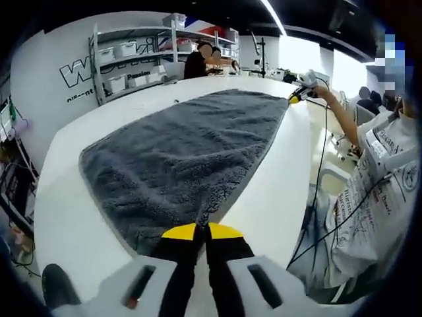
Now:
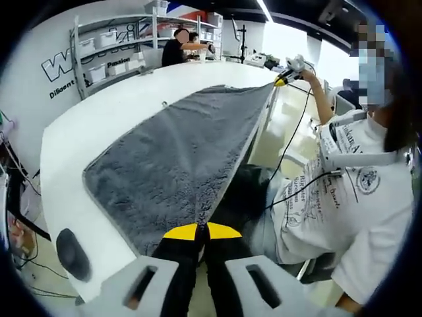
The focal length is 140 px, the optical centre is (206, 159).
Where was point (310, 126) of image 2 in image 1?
[331, 141]
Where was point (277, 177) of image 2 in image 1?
[324, 195]
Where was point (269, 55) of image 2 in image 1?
[286, 70]
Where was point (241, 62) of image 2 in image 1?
[262, 76]
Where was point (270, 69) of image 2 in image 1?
[290, 82]
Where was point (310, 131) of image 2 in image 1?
[331, 146]
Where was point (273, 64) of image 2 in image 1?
[292, 78]
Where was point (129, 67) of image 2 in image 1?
[150, 80]
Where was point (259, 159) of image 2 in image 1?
hidden
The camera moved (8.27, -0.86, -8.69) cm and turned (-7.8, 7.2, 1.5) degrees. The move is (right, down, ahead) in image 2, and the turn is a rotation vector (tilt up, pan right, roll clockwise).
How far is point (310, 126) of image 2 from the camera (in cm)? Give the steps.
In image 1: (331, 141)
Lens distortion: too large to triangulate
Depth ≈ 215.1 cm
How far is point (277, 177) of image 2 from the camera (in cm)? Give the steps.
In image 1: (324, 195)
Lens distortion: too large to triangulate
Depth ≈ 49.5 cm
